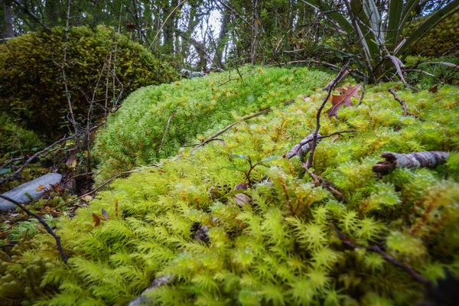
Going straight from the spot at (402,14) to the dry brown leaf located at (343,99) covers 0.393 metres.
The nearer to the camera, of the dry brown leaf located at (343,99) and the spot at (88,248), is the spot at (88,248).
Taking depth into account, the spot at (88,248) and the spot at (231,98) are 0.488 metres apart.
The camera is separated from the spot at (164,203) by 0.289 metres.
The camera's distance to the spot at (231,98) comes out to 0.657 metres.
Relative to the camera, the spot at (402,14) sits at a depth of 0.640 metres.
